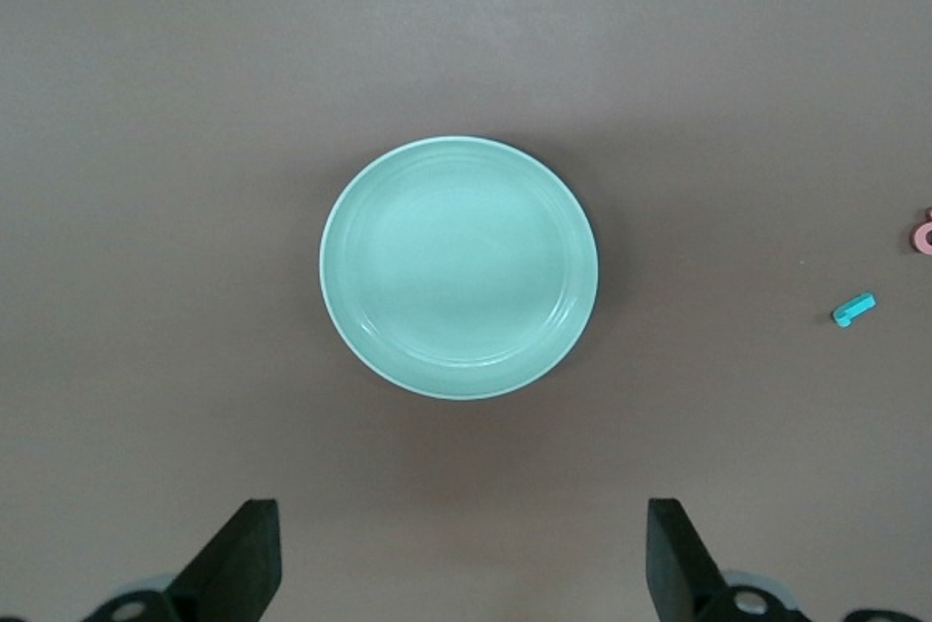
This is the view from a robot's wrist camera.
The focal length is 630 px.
I need to move sideways to line up with the green plate at (461,269), and the move is 2 centimeters to the left.
The distance between the lens and the green plate at (461,269) is 46 centimeters.
To line the gripper up with the green plate at (461,269) in its own frame, it must move 4 centimeters up.
